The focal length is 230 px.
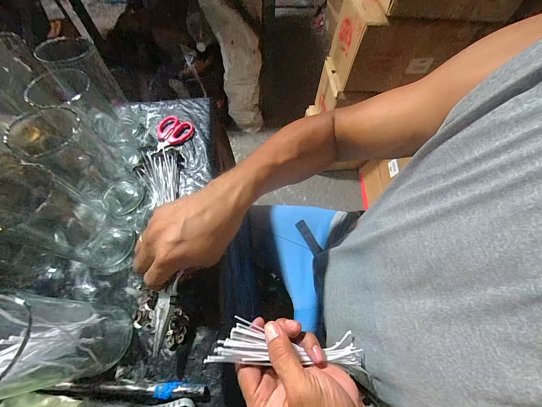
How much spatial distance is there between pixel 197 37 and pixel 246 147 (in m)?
0.584

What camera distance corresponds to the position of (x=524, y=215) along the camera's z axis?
15.0 cm

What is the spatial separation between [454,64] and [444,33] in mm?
673

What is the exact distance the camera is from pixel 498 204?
166mm

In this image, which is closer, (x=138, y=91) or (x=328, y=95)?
(x=328, y=95)

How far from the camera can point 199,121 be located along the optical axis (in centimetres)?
43.0

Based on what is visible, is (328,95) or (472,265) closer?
(472,265)

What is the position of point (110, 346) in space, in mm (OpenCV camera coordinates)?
(-179, 160, 255)

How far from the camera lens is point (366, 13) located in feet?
2.204

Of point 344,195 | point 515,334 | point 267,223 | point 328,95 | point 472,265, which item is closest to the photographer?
point 515,334

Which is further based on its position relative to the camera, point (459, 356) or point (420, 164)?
point (420, 164)

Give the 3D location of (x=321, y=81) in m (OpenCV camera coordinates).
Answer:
(0.228, -0.552, 1.037)

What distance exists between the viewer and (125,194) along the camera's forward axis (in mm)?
354

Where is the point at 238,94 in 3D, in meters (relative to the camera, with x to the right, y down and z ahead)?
(-0.177, -0.592, 1.236)

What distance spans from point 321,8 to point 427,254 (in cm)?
243.2

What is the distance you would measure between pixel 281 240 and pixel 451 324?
15.81 inches

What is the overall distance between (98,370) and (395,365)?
311mm

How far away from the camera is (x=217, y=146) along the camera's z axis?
434 mm

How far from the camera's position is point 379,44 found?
2.336ft

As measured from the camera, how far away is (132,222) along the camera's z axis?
1.102ft

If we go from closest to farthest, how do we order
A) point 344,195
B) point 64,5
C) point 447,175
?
point 447,175
point 344,195
point 64,5

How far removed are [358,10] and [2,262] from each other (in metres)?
0.971

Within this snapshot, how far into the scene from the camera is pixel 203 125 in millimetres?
423
